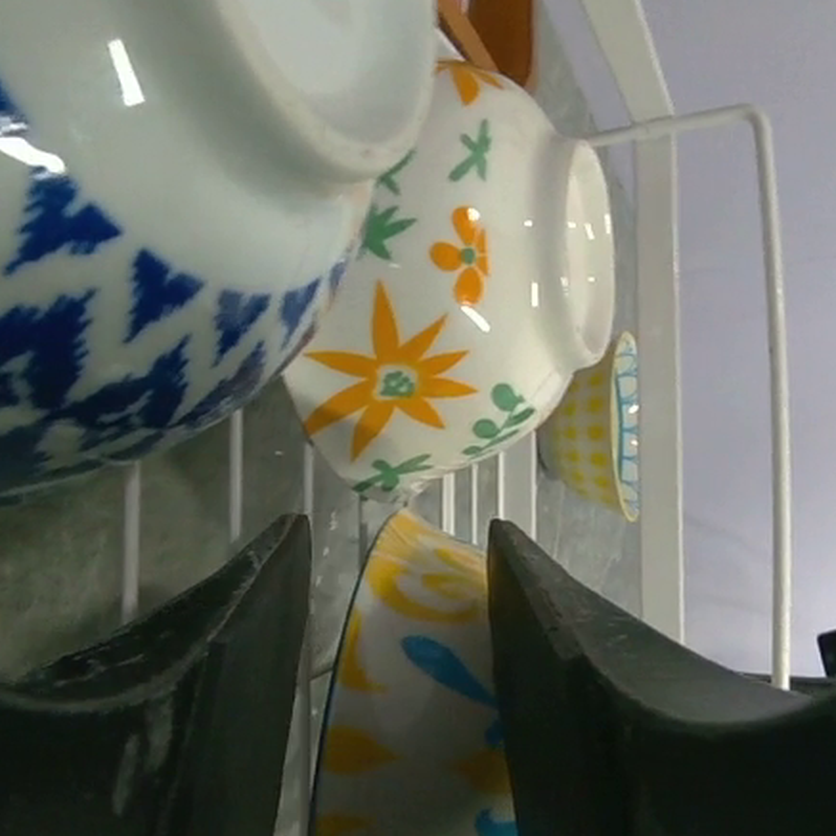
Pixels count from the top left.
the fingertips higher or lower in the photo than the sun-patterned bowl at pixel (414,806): higher
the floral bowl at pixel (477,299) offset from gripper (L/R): right by 1.3cm
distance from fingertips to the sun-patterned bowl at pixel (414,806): 4.9cm
